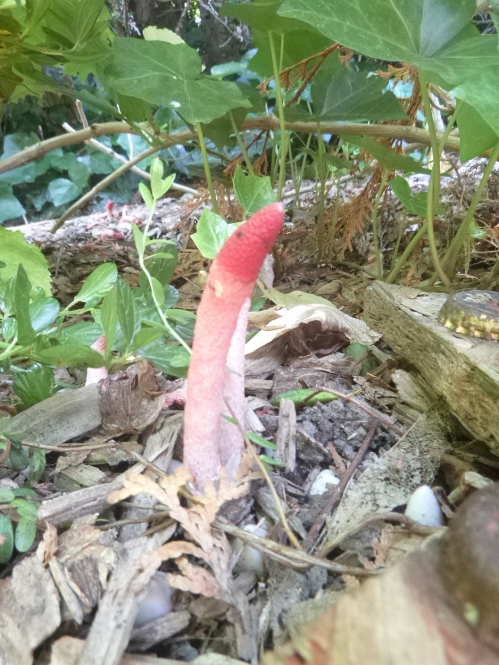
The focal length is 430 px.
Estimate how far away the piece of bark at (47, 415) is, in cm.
17.9
